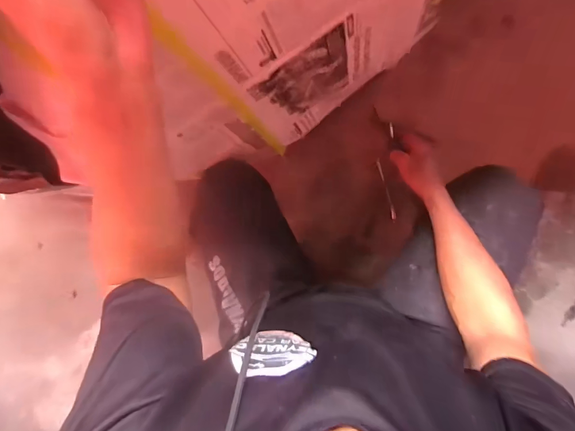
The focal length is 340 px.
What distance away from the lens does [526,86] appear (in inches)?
39.56

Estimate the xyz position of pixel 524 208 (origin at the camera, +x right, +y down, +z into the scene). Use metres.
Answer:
(0.398, -0.011, 0.544)

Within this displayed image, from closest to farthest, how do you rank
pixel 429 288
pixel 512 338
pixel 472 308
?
pixel 512 338 → pixel 472 308 → pixel 429 288

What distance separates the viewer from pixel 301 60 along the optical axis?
1.674ft

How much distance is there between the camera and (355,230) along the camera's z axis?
92.0cm

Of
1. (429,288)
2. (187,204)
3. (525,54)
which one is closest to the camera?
(429,288)

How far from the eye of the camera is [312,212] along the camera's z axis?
994 mm

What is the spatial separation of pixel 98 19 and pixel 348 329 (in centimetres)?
35.1

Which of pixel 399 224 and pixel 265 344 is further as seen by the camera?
pixel 399 224

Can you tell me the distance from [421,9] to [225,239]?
20.70 inches

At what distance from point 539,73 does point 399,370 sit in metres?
1.088

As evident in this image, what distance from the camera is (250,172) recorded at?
69.2 centimetres

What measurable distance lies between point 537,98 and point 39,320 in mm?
1673

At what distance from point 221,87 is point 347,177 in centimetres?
56.6

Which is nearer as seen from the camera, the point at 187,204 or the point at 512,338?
the point at 512,338

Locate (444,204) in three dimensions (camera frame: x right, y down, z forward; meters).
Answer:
(0.254, -0.018, 0.531)

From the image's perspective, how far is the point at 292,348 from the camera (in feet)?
1.087

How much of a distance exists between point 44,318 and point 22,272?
15.8 cm

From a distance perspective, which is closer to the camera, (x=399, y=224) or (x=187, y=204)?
(x=187, y=204)

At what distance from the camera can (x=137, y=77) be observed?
251 millimetres

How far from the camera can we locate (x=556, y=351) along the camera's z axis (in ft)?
2.561

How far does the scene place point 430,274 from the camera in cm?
54.9

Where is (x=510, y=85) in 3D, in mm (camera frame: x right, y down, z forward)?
(723, -422, 1052)
